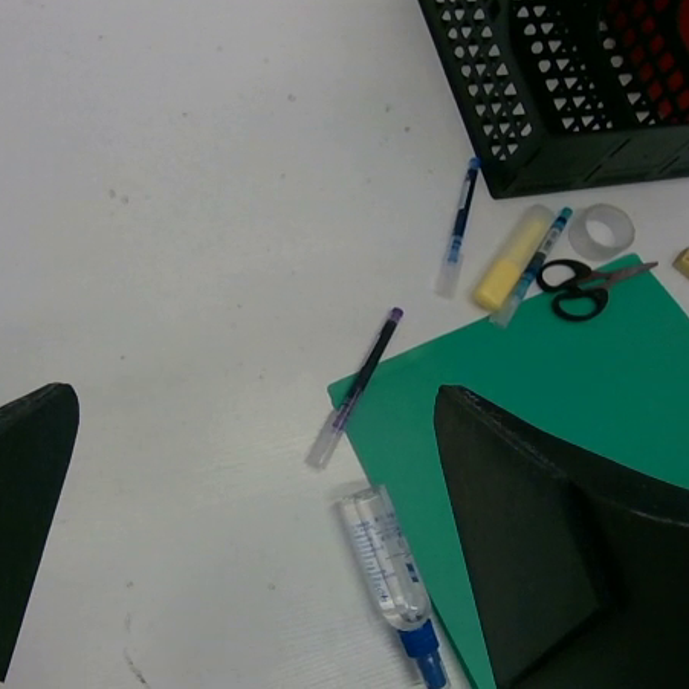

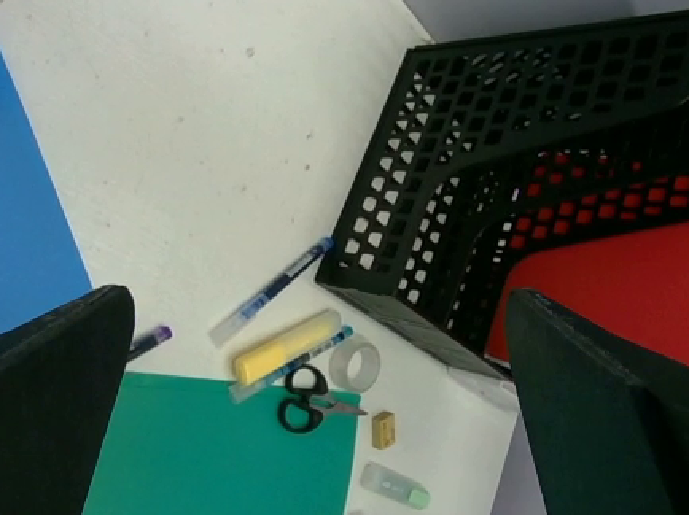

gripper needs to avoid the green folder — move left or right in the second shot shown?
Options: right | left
right
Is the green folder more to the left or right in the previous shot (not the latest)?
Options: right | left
right
